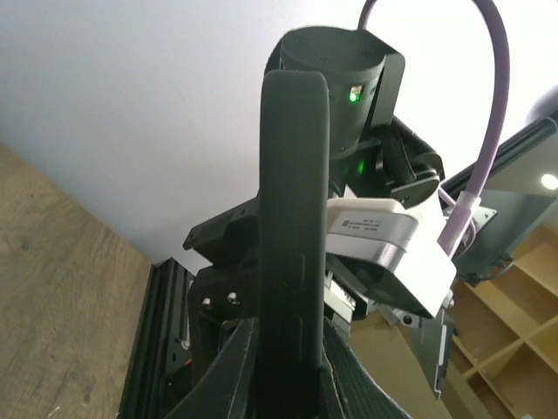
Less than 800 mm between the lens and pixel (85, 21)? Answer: Yes
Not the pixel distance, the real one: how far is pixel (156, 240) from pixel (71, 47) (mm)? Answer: Around 381 mm
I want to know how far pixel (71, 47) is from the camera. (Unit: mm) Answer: Around 547 mm
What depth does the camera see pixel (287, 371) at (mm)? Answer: Around 69 mm
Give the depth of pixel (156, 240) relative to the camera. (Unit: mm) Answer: Around 730 mm
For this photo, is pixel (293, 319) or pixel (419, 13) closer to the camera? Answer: Pixel (293, 319)
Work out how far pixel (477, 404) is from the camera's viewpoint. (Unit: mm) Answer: Around 3027 mm
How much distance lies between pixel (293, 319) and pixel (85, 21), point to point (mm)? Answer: Around 650 mm
